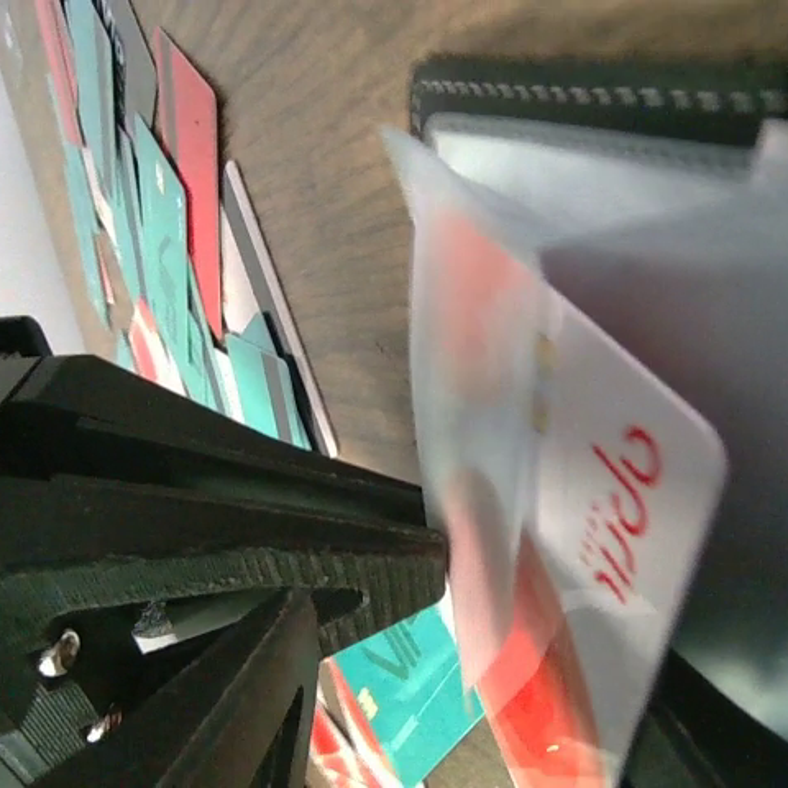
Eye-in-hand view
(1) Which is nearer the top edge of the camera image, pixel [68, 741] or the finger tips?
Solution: The finger tips are closer to the top edge than pixel [68, 741].
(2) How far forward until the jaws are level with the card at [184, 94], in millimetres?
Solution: It's 135 mm.
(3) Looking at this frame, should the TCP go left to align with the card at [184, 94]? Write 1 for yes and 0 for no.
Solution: 1
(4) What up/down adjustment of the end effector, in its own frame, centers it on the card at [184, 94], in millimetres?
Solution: Target offset 72 mm up.
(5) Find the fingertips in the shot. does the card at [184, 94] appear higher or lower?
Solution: In the shot, the card at [184, 94] appears higher than the fingertips.
